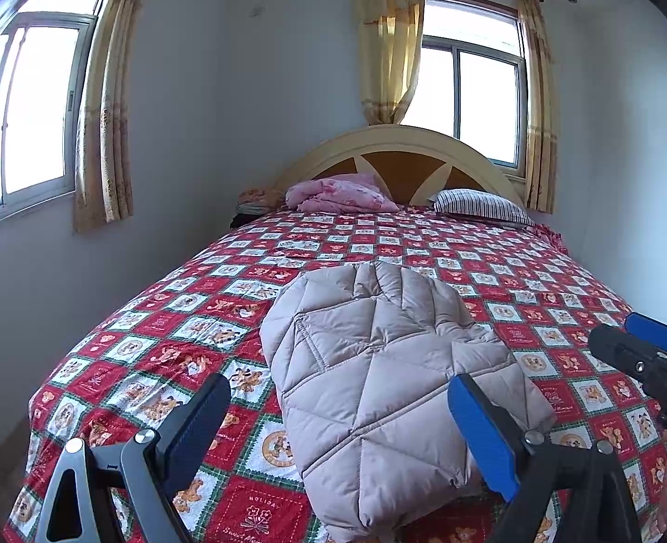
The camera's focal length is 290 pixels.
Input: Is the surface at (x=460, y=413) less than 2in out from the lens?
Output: No
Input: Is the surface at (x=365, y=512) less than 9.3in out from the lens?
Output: Yes
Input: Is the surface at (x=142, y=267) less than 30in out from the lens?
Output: No
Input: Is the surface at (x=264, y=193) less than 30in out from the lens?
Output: No
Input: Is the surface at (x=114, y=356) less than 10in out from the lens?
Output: No
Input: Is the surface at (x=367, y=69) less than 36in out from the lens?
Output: No
